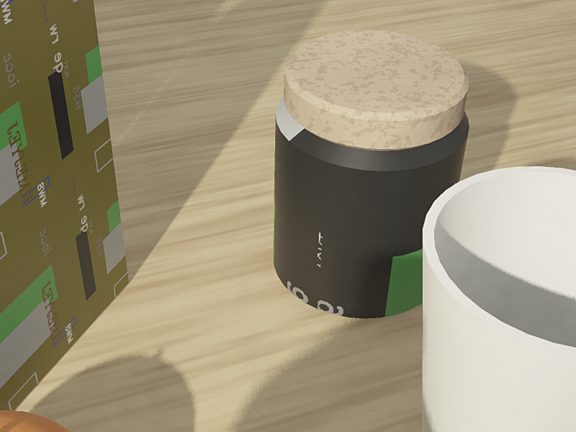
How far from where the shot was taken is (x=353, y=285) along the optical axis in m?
0.316

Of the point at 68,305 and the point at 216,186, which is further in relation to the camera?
the point at 216,186

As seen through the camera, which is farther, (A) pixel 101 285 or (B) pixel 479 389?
(A) pixel 101 285

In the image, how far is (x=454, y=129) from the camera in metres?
0.297

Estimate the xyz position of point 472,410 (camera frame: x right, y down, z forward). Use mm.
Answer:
(49, 52, 223)

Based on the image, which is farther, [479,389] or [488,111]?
[488,111]

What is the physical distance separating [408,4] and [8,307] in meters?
0.394

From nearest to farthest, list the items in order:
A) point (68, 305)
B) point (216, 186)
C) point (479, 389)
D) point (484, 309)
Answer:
point (479, 389) < point (484, 309) < point (68, 305) < point (216, 186)

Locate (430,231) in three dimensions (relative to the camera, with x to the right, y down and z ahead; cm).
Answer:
(3.9, 0.4, 22.5)

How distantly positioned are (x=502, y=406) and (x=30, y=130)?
0.161 metres

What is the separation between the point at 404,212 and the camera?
0.296 metres

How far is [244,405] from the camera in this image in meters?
0.298

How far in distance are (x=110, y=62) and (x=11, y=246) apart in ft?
0.843

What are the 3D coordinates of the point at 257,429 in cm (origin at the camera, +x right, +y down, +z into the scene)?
(-1.1, 7.5, 29.0)

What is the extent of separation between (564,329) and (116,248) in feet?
0.558

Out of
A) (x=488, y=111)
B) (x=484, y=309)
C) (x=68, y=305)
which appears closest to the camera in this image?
(x=484, y=309)

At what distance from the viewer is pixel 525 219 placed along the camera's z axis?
0.842 feet

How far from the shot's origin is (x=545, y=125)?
455mm

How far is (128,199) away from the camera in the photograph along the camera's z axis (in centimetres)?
39.3

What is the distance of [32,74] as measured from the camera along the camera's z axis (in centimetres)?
25.2

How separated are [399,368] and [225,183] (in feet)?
0.453

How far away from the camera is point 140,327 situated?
327 millimetres

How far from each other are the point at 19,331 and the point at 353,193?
124mm
